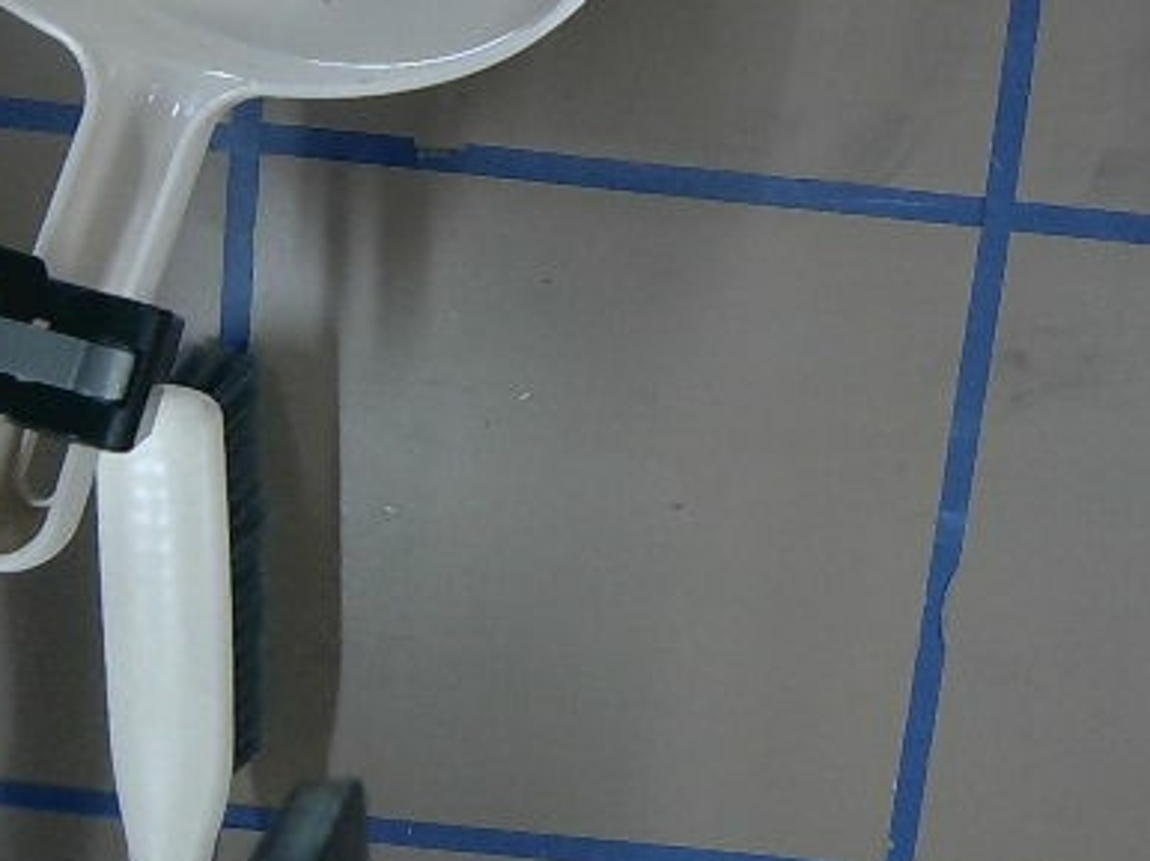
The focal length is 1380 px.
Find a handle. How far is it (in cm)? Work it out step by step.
Position in the image: (162, 490)
Endpoints: (109, 674), (231, 671)
Apparent size = √((231 - 109)² + (674 - 671)²) = 122 px
Physical size ≈ 3.6 cm
Distance from the camera = focal length × physical size / apparent size = 1380 × 3.6 / 122 = 40.7 cm
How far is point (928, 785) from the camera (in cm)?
48.3
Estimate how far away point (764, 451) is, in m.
0.46
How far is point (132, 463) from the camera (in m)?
0.41
